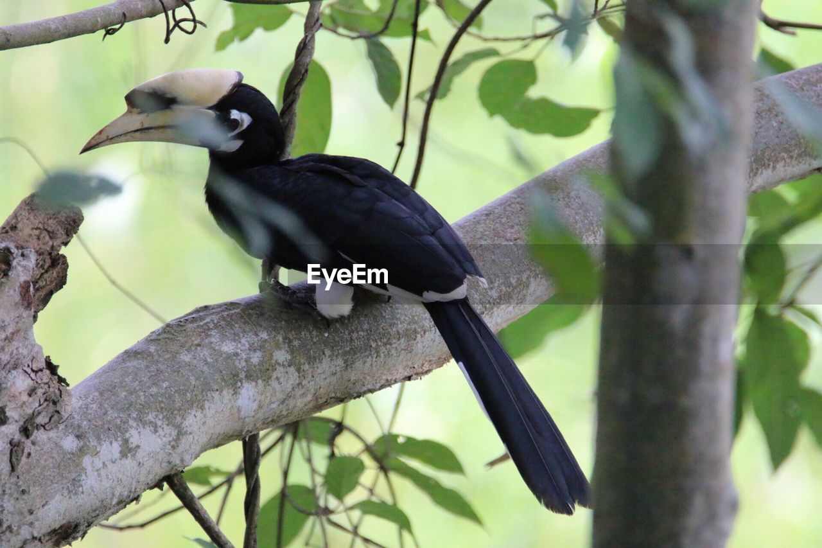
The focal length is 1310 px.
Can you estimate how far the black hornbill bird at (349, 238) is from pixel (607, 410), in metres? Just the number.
0.590
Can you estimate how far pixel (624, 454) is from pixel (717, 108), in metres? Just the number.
0.190
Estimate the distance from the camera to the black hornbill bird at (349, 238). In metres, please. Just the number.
1.257
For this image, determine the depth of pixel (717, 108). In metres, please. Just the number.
0.694
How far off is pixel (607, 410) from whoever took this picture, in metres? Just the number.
0.700
